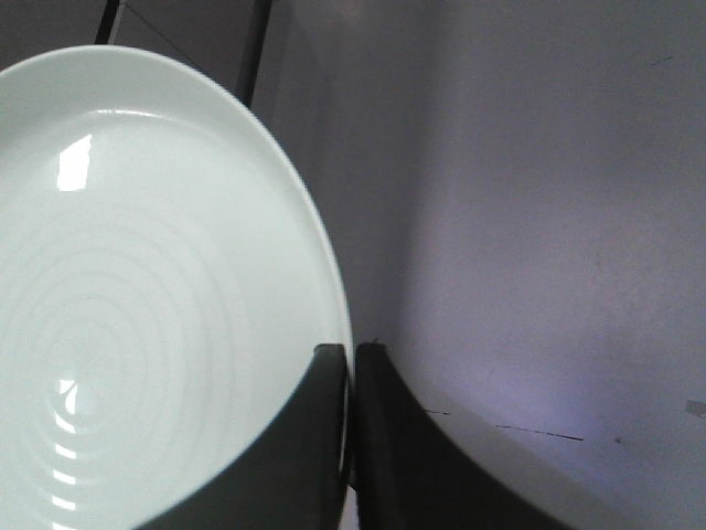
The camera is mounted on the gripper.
* **measured depth of the spot at [115, 362]:** 16.1 cm
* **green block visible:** nope
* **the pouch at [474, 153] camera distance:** no pouch in this image
